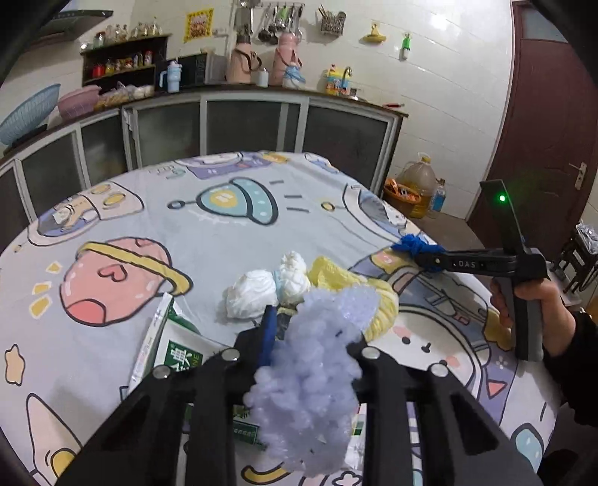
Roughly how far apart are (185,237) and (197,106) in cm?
121.5

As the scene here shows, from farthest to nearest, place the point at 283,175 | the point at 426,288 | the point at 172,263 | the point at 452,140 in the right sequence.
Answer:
1. the point at 452,140
2. the point at 283,175
3. the point at 426,288
4. the point at 172,263

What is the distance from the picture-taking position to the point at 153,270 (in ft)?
0.709

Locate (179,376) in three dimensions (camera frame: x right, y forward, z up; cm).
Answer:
(-4.4, 6.8, -4.5)

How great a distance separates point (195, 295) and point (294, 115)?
1141mm

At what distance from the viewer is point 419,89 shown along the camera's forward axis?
1232 mm

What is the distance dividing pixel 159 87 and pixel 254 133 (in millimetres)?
860

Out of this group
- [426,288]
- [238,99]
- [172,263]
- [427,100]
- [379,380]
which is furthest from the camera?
[427,100]

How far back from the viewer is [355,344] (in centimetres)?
8.6

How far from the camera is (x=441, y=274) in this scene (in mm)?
286

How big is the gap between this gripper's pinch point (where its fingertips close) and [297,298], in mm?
61

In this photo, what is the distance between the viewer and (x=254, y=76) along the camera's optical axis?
1140mm

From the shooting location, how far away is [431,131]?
1423 mm

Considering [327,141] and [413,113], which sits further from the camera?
[413,113]

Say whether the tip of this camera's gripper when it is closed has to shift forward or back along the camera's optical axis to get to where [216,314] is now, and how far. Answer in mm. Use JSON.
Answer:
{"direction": "forward", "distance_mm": 63}

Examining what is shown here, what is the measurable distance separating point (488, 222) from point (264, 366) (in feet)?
7.372

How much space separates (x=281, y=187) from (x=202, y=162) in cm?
21.8

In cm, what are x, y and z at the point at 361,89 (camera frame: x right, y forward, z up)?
(45.7, 132.6, 121.0)

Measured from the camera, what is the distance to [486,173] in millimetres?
1510

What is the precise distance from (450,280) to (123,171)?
1.944m

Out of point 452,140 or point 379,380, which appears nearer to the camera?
point 379,380

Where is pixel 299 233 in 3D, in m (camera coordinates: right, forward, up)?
(0.001, 0.310, 0.028)

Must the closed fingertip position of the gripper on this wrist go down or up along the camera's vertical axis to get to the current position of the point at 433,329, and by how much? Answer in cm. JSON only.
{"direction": "down", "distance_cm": 4.8}

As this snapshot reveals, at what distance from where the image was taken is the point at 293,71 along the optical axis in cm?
105.2

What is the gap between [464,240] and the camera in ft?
5.039

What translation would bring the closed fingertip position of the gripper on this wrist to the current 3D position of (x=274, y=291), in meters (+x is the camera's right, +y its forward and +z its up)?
(-0.020, 0.059, 0.004)

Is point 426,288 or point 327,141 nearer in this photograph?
point 426,288
